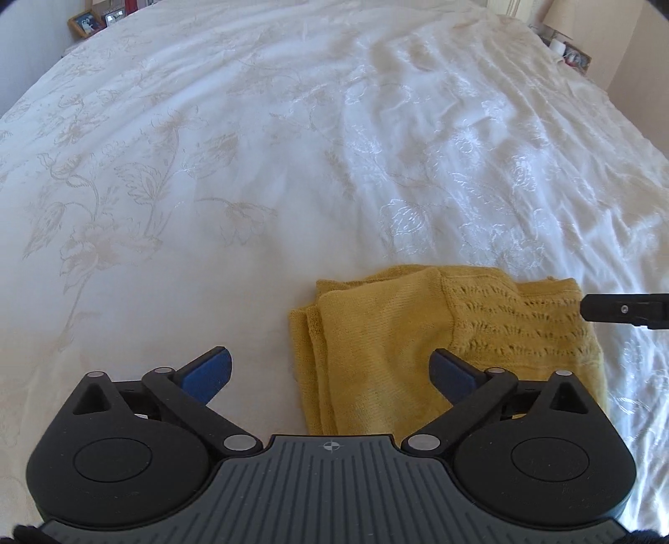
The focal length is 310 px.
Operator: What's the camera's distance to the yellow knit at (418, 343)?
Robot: About 0.164 m.
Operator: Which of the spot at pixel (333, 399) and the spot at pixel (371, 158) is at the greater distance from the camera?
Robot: The spot at pixel (371, 158).
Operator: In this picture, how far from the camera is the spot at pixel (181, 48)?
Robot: About 0.381 m.
